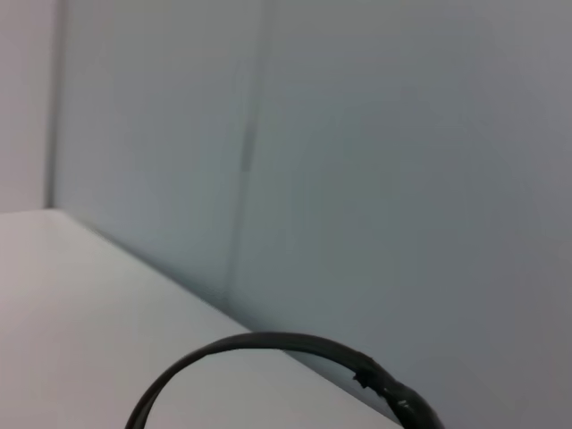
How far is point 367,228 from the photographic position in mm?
468

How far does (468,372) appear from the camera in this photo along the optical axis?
0.420 meters

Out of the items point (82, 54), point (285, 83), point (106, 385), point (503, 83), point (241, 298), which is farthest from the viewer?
point (82, 54)

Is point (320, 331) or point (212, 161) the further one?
point (212, 161)

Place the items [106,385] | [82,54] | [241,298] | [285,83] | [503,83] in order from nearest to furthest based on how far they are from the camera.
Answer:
[503,83], [106,385], [285,83], [241,298], [82,54]

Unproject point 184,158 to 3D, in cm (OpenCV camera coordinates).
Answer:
(-12.4, -6.6, 62.5)

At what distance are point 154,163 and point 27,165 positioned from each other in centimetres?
26.4

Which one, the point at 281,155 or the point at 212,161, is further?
the point at 212,161

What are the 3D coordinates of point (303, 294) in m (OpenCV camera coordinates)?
(0.011, 0.077, 0.529)

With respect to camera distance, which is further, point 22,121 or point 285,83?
point 22,121

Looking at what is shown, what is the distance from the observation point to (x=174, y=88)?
2.034ft

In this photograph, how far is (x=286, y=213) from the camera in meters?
0.531

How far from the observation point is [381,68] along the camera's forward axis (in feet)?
1.440

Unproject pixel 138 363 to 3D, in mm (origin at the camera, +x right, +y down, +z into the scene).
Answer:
(-135, 130, 480)

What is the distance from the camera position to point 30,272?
623mm

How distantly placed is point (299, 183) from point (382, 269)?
116 millimetres

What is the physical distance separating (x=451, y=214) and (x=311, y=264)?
15.4 centimetres

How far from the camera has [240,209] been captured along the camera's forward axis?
0.574 metres

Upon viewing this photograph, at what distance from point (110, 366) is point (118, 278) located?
18.5 centimetres

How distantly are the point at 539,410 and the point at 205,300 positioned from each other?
0.374 m

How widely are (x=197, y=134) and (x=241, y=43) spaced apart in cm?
11.7

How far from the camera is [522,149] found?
37.2 centimetres

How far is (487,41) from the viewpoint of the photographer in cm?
38.0
